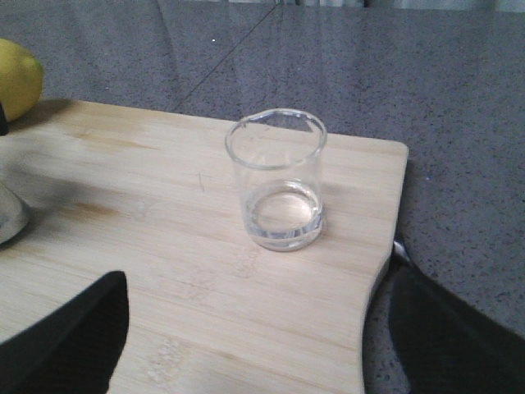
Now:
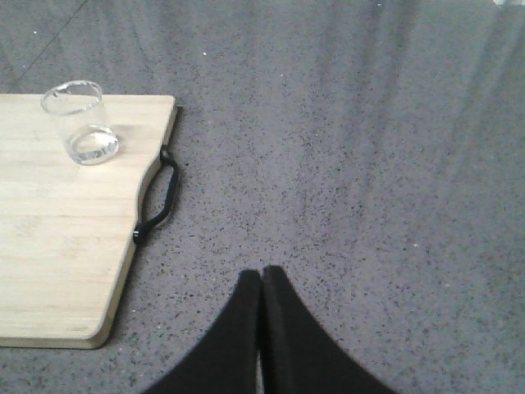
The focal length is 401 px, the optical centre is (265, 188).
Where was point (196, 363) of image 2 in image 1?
on the gripper
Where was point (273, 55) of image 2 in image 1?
out of view
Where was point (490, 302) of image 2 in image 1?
out of view
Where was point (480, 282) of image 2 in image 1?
out of view
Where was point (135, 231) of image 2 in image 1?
out of view
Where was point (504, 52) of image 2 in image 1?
out of view
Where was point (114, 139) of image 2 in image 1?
[318, 211]
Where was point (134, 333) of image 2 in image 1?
out of view
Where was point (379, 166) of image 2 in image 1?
out of view
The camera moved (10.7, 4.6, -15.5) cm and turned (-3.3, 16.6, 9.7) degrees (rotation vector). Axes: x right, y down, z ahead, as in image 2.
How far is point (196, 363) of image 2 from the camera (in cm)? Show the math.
In image 1: it moves with the camera, so can't triangulate
Estimated depth: about 7.1 cm
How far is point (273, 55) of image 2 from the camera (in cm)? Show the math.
In image 1: out of view, so can't triangulate
Estimated depth: about 53.9 cm
